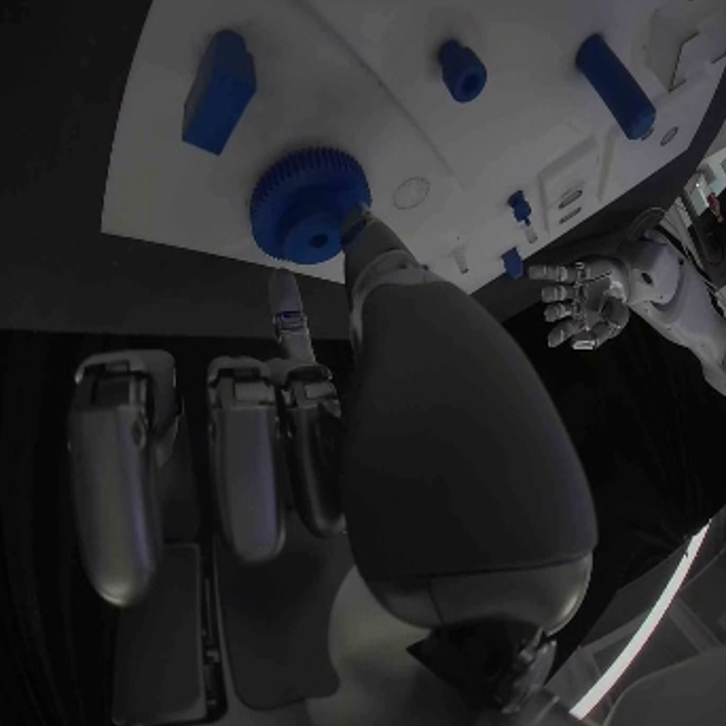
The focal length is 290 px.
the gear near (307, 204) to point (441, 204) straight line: 10 cm
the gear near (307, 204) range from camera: 11 cm
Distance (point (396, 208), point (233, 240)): 10 cm
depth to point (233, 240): 14 cm
